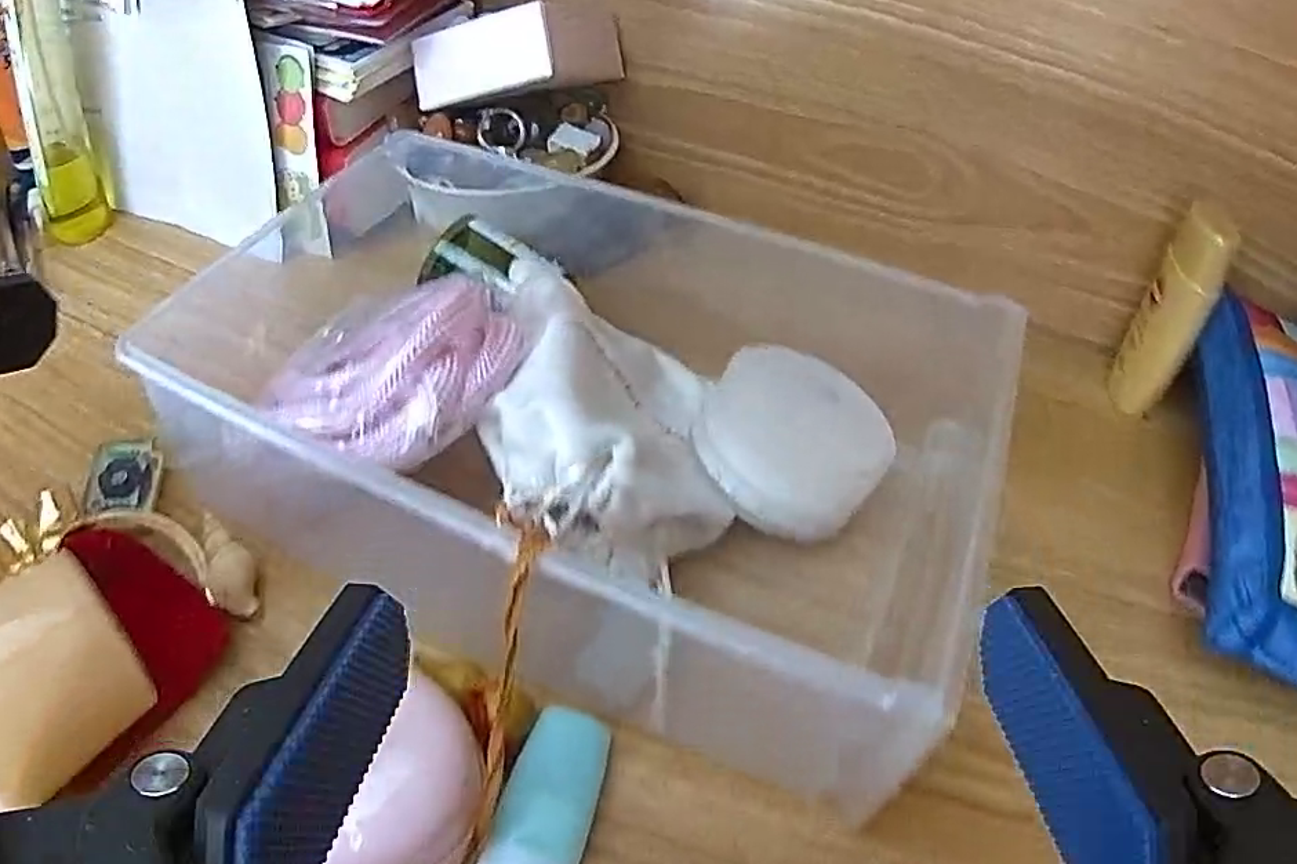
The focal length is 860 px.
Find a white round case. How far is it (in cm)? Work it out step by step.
Position in the image: (795, 442)
Edge pixels: (717, 378), (861, 507)
Apparent size = √((861 − 717)² + (507 − 378)²) = 193 px
True size ≈ 6.4 cm
Distance = focal length × true size / apparent size = 860 × 6.4 / 193 = 28.5 cm
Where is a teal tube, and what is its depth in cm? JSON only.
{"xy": [537, 828], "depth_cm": 19.5}
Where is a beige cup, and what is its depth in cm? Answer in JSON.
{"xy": [15, 675], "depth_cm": 15.6}
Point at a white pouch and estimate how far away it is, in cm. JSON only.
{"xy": [607, 442], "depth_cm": 23.3}
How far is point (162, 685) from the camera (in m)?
0.209
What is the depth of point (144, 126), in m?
0.362
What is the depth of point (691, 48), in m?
0.384
